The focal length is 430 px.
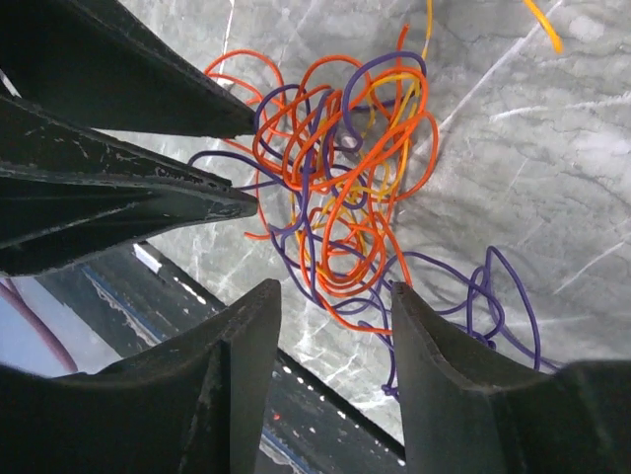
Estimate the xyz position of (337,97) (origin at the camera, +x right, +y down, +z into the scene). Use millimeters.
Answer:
(10, -60, 183)

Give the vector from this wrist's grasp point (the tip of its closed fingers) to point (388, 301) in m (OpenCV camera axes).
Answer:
(0.029, 0.013, 0.055)

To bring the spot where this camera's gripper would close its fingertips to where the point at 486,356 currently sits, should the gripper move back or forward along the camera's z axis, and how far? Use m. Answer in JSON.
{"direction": "back", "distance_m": 0.070}

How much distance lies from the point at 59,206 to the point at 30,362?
49.4 cm

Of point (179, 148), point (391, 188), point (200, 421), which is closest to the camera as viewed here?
point (200, 421)

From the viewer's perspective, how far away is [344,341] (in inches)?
9.00

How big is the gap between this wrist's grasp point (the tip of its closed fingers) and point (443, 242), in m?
0.059

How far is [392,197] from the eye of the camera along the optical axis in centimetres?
18.5

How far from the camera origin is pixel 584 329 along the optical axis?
0.155 meters

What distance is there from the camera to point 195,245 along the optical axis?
281 millimetres

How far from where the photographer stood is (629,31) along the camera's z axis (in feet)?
0.404

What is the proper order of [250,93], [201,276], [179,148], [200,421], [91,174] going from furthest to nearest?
[201,276] → [179,148] → [250,93] → [91,174] → [200,421]

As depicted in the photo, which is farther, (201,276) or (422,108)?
(201,276)

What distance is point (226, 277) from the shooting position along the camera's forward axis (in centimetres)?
27.2

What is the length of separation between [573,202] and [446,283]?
0.201 feet

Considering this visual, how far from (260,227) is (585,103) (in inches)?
6.51

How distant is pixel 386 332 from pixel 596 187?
0.366ft

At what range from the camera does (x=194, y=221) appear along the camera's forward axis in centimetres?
15.4

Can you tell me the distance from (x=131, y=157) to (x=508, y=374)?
104mm

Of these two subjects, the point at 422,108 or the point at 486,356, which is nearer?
the point at 486,356

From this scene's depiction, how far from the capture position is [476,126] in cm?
15.8

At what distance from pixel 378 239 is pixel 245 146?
3.62 inches

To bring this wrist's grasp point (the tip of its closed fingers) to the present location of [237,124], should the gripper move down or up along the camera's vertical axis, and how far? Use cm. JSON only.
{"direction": "up", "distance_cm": 6.0}

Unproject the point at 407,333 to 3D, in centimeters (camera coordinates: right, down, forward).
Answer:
(2.3, 2.4, 10.4)

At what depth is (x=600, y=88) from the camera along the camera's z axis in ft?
0.431

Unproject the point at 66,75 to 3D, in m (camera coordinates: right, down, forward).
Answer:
(-0.076, -0.050, 0.137)

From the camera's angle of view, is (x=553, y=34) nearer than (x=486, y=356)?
No
